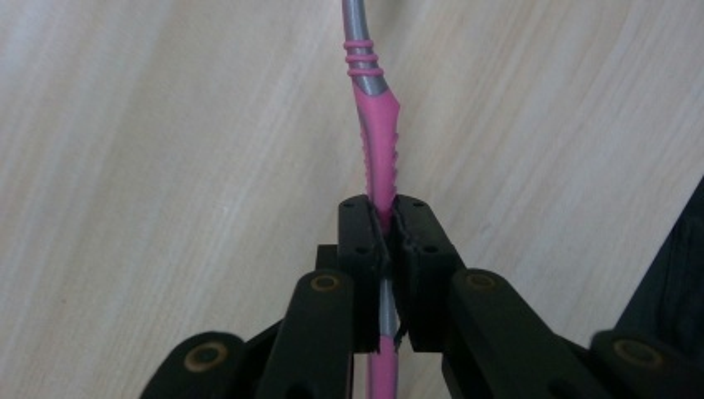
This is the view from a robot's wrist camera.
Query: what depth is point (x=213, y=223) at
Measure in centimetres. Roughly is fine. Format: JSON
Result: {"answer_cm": 13}
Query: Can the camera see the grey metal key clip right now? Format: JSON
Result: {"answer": false}
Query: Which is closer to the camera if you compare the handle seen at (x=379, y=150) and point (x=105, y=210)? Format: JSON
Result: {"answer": "handle seen at (x=379, y=150)"}
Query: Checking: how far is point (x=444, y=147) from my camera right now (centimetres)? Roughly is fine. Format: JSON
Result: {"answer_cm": 13}
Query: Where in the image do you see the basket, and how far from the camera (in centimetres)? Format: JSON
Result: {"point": null, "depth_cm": null}
